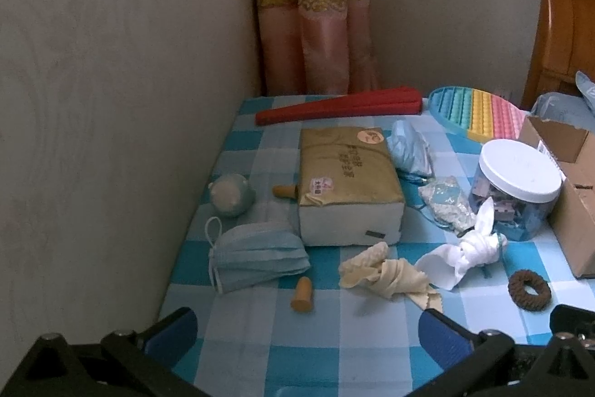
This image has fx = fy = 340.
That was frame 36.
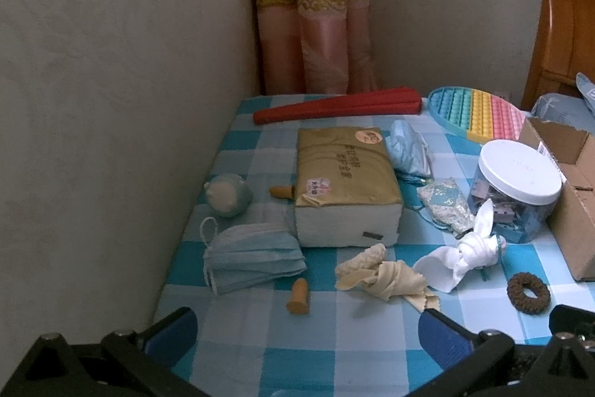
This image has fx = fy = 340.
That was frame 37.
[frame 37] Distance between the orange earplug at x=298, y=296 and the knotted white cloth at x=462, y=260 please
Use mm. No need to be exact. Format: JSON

{"value_mm": 145}

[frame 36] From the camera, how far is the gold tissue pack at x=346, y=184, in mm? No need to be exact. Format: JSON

{"value_mm": 298}

